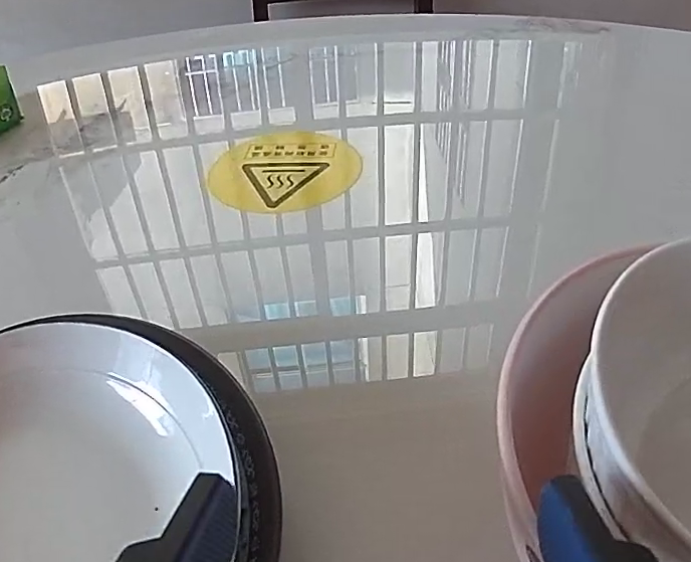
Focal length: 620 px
Input: Where in the image can you see the round yellow sticker? (Use 'None' if it's out of view.)
Output: (286,173)
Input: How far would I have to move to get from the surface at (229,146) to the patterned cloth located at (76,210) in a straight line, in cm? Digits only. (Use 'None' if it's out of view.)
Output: None
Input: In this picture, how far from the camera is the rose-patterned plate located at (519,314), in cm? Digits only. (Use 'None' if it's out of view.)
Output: None
Input: Any white marble table in view? (Y/N)
Output: Y
Input: Locate a pink bowl with one point. (Use 'None' if it's out of view.)
Output: (532,389)
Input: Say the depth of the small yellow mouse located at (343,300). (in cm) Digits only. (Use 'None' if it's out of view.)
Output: None
